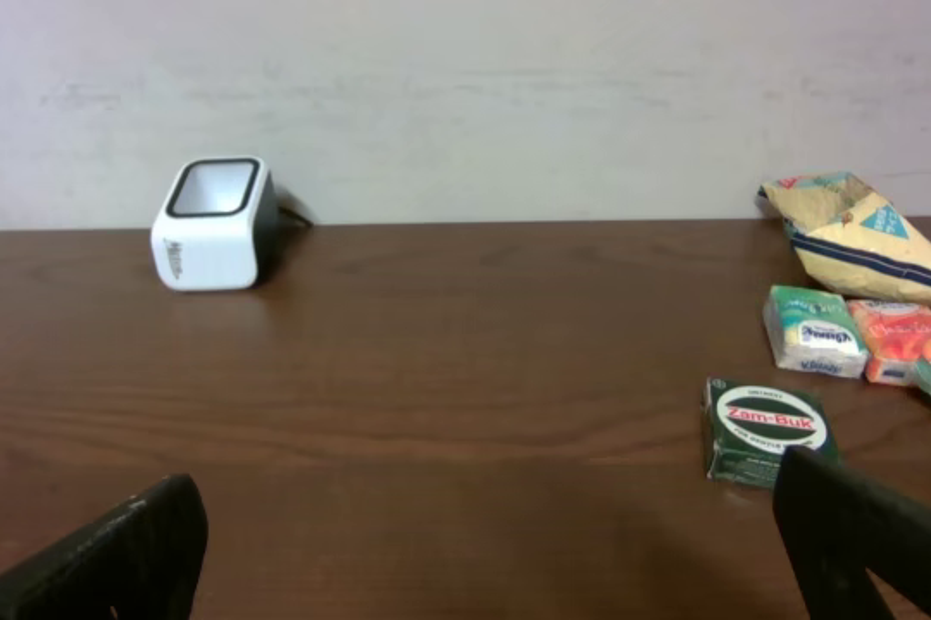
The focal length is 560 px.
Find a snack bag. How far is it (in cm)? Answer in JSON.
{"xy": [868, 255], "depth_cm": 40.4}
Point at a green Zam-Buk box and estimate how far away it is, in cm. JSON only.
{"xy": [761, 421], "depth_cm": 30.8}
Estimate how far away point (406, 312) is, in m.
0.466
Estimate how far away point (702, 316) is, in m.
0.451
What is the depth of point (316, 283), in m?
0.514
